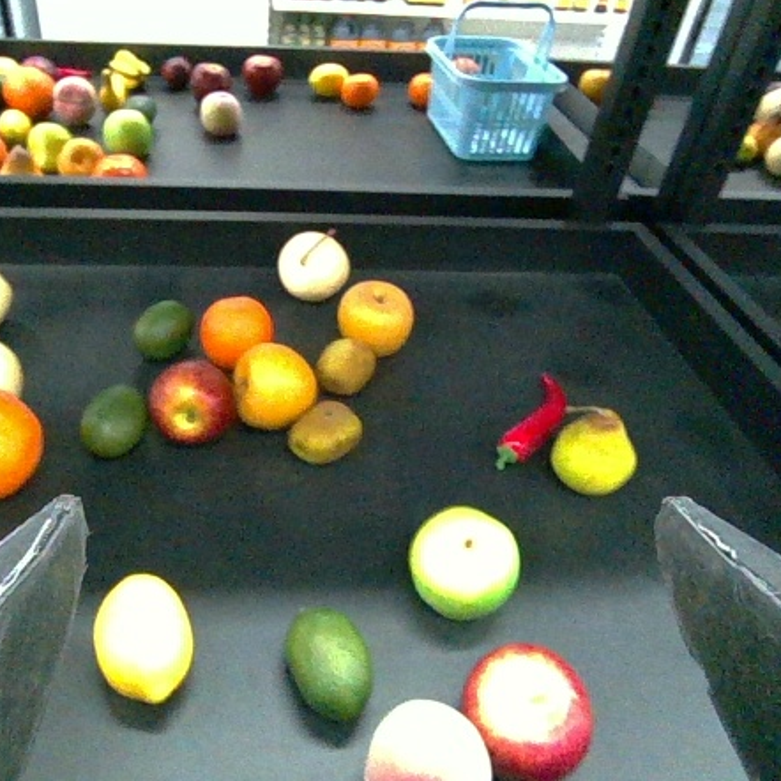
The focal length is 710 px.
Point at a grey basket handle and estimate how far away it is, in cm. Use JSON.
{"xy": [545, 52], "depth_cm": 140.5}
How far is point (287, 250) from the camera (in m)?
0.918
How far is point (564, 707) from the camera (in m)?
0.452
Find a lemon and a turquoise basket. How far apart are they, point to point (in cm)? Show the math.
Lemon: pixel (144, 631), depth: about 47.9 cm
Turquoise basket: pixel (490, 113), depth: about 129.2 cm
Gap in the image plane: about 78.6 cm
Depth gap = 129.2 - 47.9 = 81.3 cm
Straight-line distance = sqrt(gap in the image plane^2 + depth gap^2) = sqrt(78.6^2 + 81.3^2) = 113.1 cm
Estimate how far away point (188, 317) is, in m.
0.821
